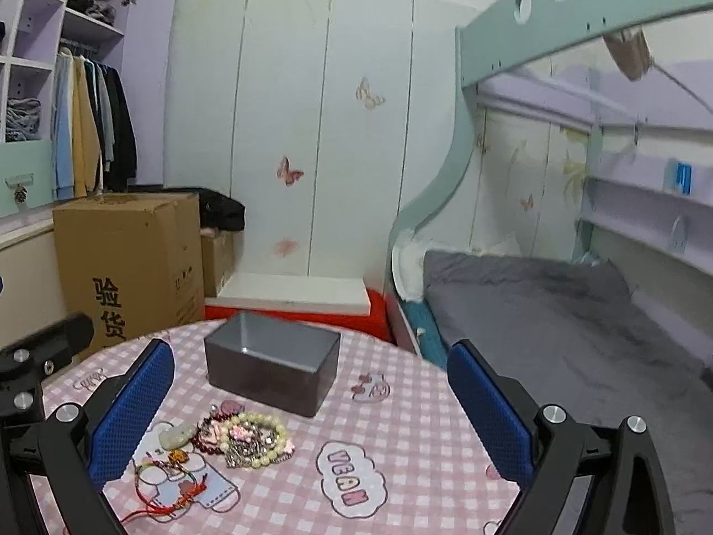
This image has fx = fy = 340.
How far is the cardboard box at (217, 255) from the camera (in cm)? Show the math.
Actual size: about 25.4 cm
Edge pixels: (216, 230), (219, 291)
Apparent size = sqrt((219 - 216)^2 + (291 - 230)^2) = 61 px
Depth = focal length * actual size / apparent size = 340 * 25.4 / 61 = 141.6 cm
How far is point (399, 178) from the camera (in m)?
1.503
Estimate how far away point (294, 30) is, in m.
1.342
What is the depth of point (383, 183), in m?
1.514
